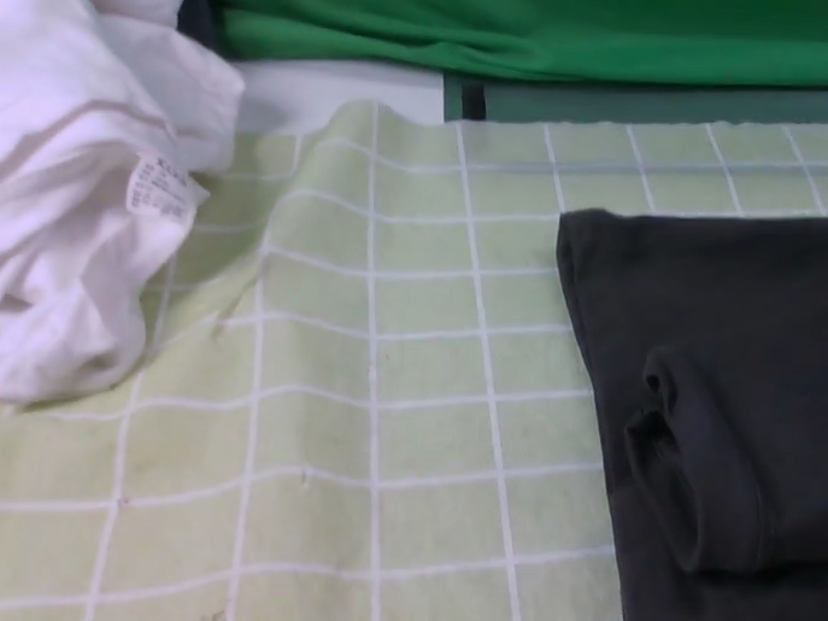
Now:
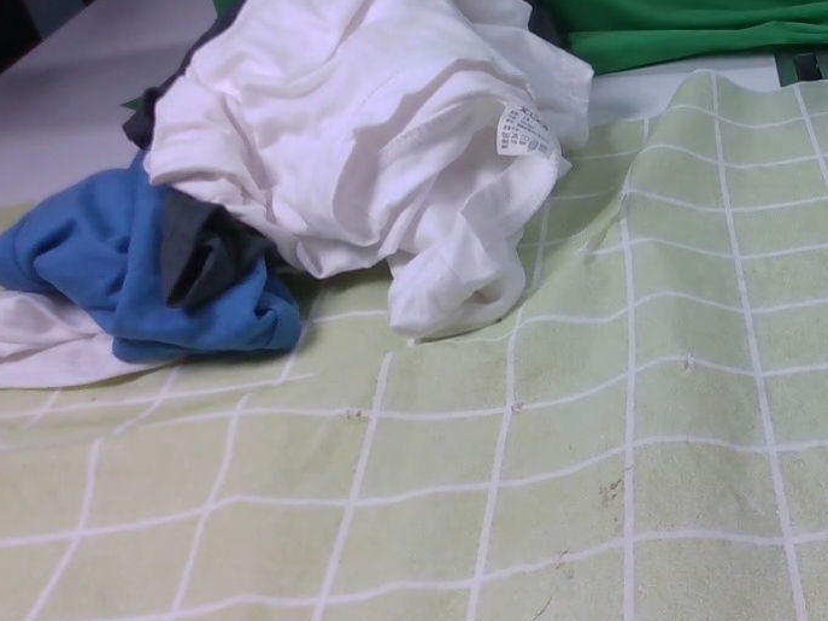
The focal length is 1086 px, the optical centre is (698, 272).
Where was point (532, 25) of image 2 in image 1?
[181, 17]
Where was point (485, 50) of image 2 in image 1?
[123, 80]
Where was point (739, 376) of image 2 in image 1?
[355, 488]
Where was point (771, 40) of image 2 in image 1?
[441, 63]
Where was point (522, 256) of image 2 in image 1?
[145, 305]
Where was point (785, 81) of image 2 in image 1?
[449, 114]
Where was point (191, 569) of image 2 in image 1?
out of view
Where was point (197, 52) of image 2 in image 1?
out of view
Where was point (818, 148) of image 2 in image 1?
[470, 210]
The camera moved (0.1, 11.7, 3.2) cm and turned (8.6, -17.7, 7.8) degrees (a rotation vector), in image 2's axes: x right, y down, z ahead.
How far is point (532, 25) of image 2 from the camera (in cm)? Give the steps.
Same point in image 1: (181, 17)
Lens distortion: small
Corrected for the turn = (181, 17) rotated by (-8.6, 17.7, -7.8) degrees = (540, 243)
Parallax in y = 243 − 25 = 218 px
Pixels from centre = 243 − 272 = -29 px
Depth = (focal length × move down − pixels from centre × move ahead) ÷ parallax = (1086 × 11.7 − (-29) × 3.2) ÷ 218 = (12706.2 − (-92.8)) ÷ 218 = 12799 ÷ 218 = 58.7 cm
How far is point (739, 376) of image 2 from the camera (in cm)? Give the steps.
Same point in image 1: (355, 488)
Lens distortion: small
Corrected for the turn = (355, 488) rotated by (-8.6, 17.7, -7.8) degrees = (737, 674)
Parallax in y = 674 − 376 = 298 px
Pixels from centre = 674 − 272 = 402 px
Depth = (focal length × move down − pixels from centre × move ahead) ÷ parallax = (1086 × 11.7 − 402 × 3.2) ÷ 298 = (12706.2 − 1286.4) ÷ 298 = 11419.8 ÷ 298 = 38.3 cm
